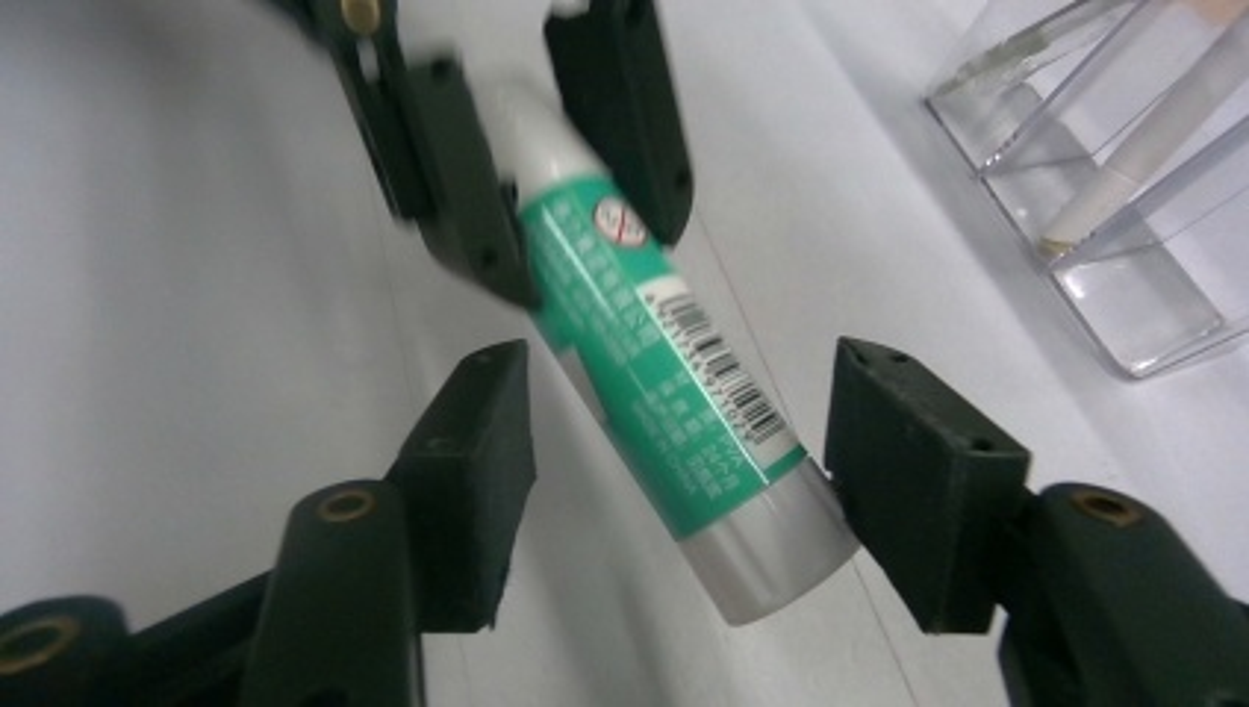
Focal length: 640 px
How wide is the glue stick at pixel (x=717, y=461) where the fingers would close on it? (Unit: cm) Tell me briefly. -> About 2.2 cm.
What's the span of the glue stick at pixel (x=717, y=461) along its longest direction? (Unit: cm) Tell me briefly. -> Looks like 8.8 cm.
